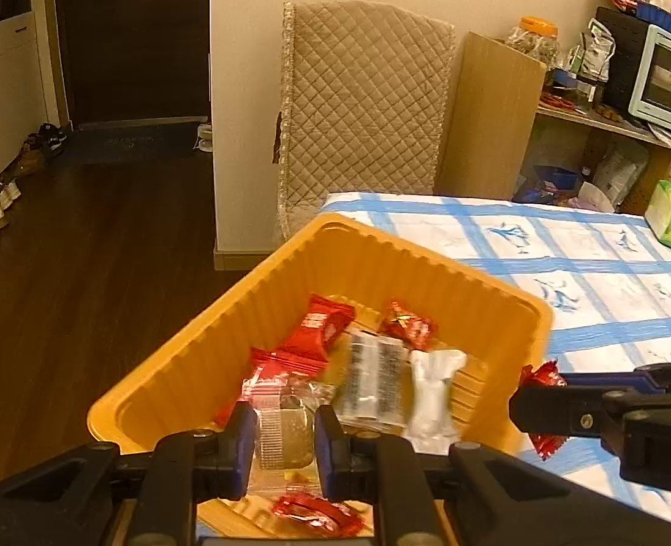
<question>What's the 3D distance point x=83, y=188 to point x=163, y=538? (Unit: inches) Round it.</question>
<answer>93in</answer>
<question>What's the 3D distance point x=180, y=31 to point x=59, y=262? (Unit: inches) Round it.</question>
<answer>65in</answer>
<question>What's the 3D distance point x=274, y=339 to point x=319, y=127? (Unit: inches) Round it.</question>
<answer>34in</answer>
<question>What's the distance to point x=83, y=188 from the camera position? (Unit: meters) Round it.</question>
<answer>2.03m</answer>
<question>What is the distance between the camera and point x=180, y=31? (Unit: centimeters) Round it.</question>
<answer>237cm</answer>
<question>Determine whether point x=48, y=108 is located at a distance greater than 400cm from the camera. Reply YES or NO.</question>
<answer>NO</answer>
